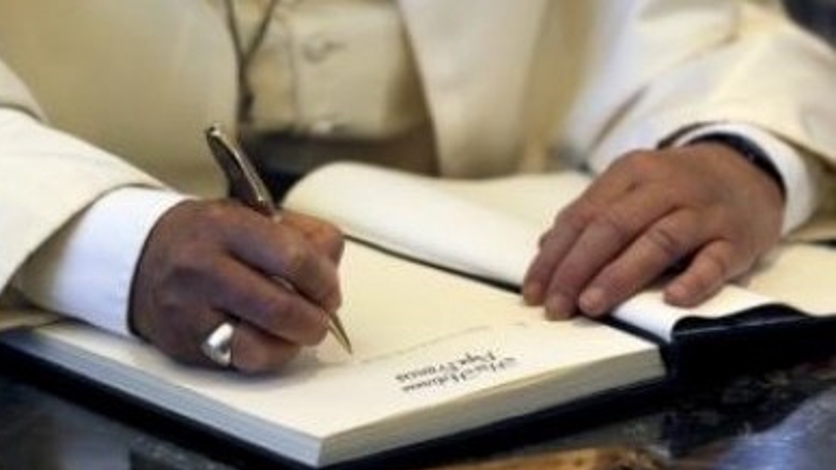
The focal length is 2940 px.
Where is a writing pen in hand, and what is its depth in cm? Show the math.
Position in the image: (255, 197)
Opposite edges: (212, 126), (350, 352)
Size in pixels = sqrt((350 - 212)**2 + (352 - 126)**2) = 265 px
Actual size ~ 13.3 cm
Depth = focal length * actual size / size in pixels = 2940 * 13.3 / 265 = 147.6 cm
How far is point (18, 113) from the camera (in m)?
1.59
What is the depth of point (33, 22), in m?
1.70
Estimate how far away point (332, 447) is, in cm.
136.8
